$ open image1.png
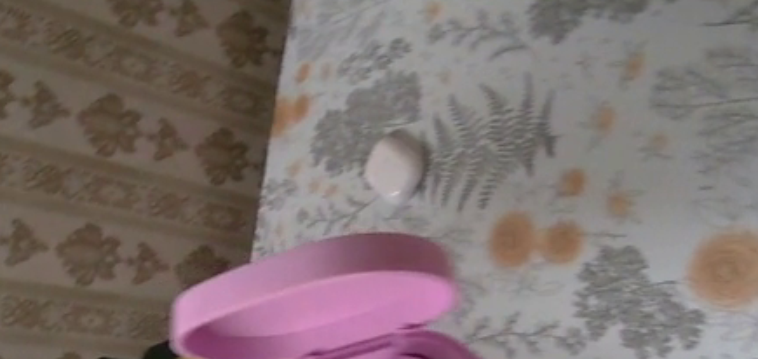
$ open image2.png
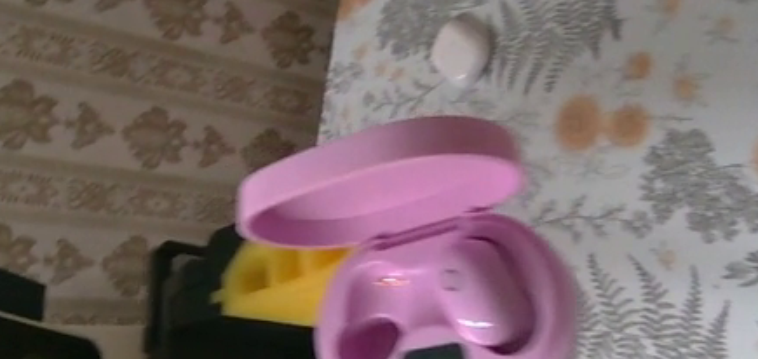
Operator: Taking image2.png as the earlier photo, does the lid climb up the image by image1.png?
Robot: no
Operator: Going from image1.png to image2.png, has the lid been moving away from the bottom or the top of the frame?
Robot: the bottom
